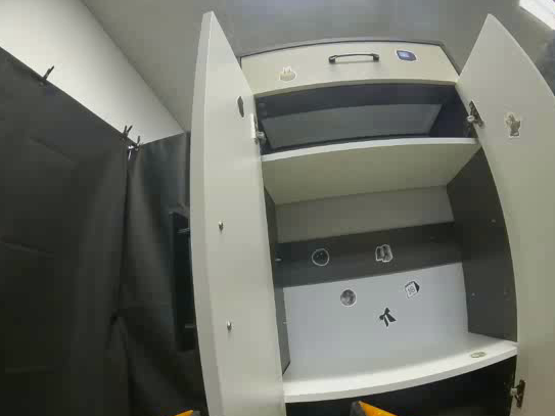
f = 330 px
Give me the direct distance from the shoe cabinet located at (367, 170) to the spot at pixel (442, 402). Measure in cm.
60.9

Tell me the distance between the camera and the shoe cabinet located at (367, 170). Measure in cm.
66.0

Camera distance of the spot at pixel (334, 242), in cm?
75.6

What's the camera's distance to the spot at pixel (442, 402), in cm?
53.3

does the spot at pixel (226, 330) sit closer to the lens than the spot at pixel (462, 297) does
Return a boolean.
True

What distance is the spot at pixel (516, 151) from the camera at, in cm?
45.2

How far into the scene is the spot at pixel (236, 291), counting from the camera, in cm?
30.6

